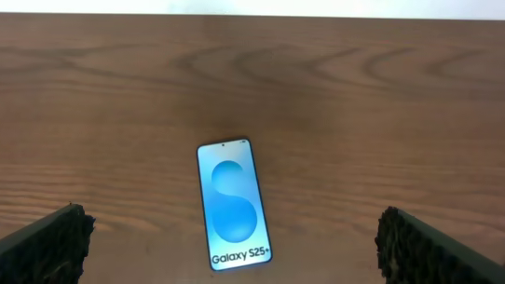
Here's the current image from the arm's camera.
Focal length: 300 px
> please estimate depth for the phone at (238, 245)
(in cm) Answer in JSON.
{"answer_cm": 36.3}
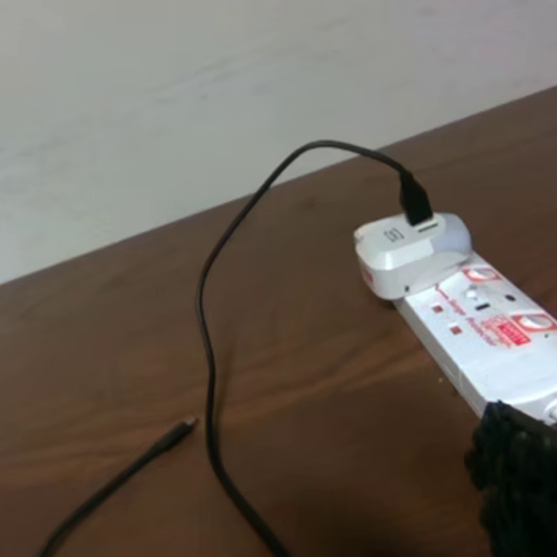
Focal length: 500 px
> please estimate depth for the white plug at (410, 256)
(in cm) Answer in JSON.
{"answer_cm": 33.1}
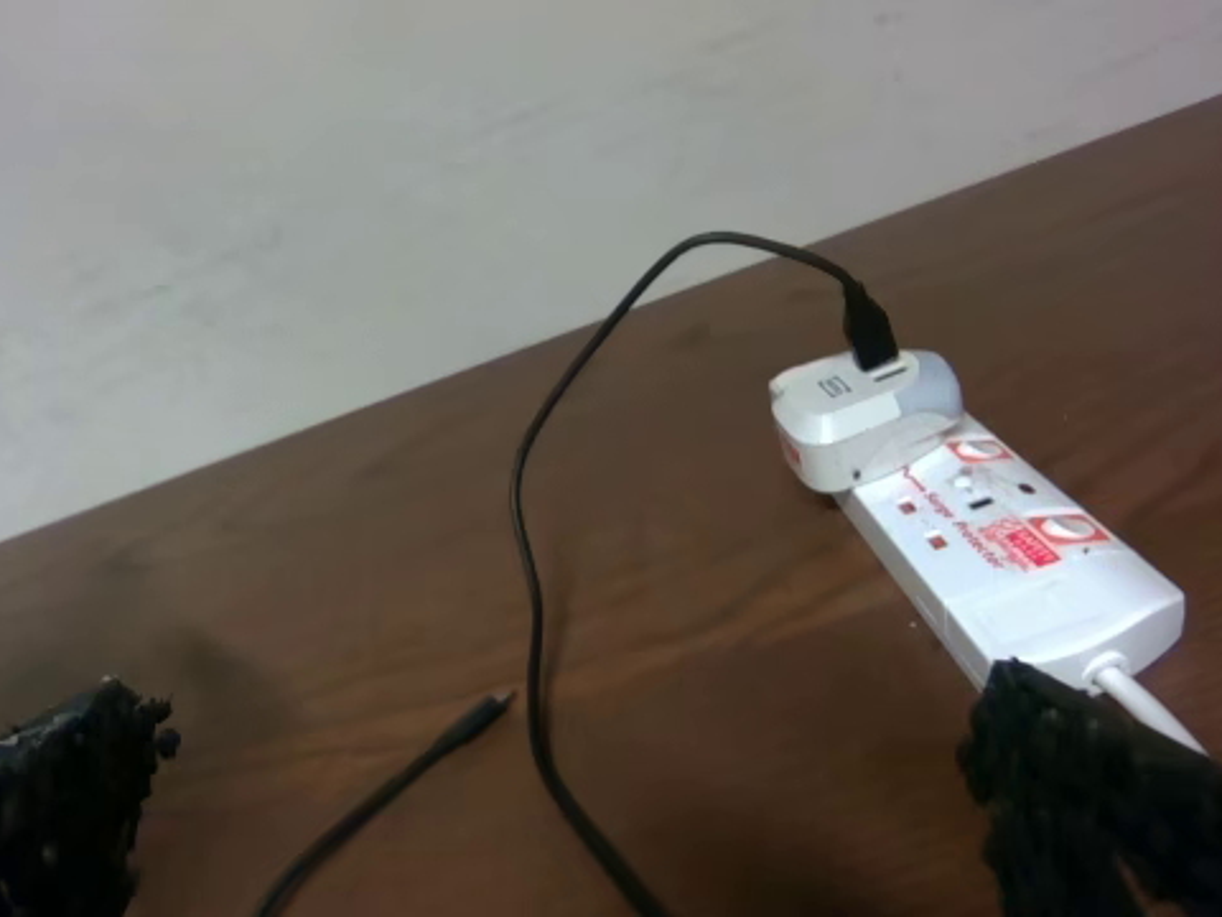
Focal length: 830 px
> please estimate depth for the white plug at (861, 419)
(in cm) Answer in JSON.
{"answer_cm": 33.1}
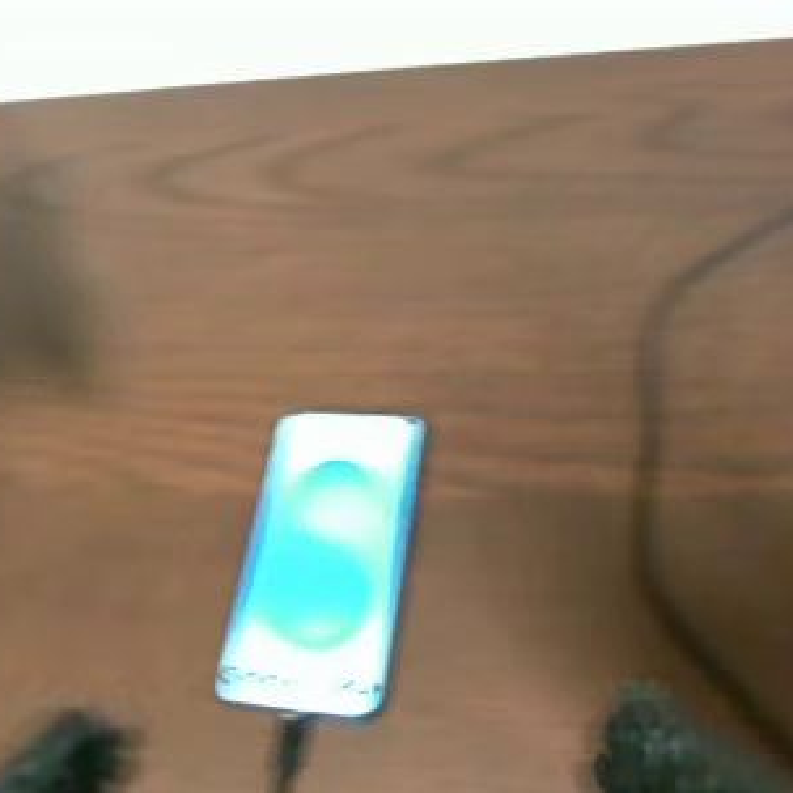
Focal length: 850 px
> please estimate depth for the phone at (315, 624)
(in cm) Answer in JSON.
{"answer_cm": 39.8}
